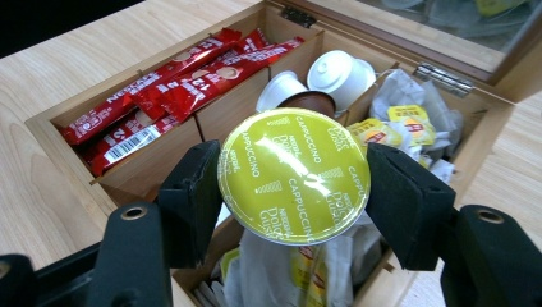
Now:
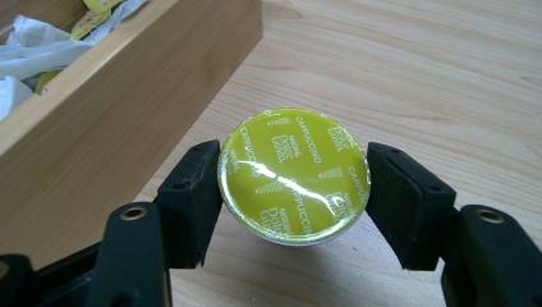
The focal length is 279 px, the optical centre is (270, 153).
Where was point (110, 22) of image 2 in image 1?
hidden
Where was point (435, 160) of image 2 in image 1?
out of view
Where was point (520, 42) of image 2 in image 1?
out of view
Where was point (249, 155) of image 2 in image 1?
moved
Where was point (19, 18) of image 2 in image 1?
hidden
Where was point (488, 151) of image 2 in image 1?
out of view
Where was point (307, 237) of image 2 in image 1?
moved
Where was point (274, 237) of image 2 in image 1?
moved
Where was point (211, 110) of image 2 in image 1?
hidden
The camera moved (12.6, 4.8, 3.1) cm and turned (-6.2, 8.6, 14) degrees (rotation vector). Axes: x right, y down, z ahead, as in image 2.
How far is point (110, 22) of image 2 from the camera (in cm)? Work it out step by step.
Same point in image 1: hidden, so can't triangulate
Estimated depth ≈ 14.0 cm
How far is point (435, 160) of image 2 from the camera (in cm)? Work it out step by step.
Same point in image 1: out of view, so can't triangulate
Estimated depth ≈ 16.7 cm
